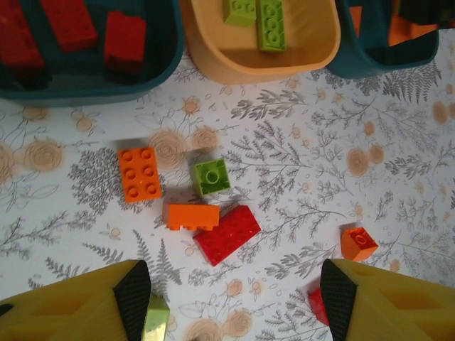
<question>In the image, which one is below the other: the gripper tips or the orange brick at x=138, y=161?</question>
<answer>the gripper tips</answer>
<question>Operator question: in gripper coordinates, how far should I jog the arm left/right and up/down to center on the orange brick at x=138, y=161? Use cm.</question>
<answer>left: 8.4 cm; down: 2.9 cm</answer>
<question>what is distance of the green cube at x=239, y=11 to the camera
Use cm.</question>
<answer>29.5 cm</answer>
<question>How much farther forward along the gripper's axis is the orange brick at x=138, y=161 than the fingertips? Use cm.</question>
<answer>15.7 cm</answer>
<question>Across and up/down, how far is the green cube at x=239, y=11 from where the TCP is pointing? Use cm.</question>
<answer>right: 0.7 cm; up: 9.8 cm</answer>
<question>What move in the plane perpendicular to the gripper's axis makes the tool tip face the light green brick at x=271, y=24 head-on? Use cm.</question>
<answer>right: 4.6 cm; up: 8.6 cm</answer>
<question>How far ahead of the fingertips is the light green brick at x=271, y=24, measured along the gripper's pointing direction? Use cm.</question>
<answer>30.2 cm</answer>
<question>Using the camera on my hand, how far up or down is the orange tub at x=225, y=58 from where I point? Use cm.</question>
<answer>up: 5.5 cm</answer>
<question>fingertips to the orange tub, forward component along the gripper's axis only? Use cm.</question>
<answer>18.7 cm</answer>
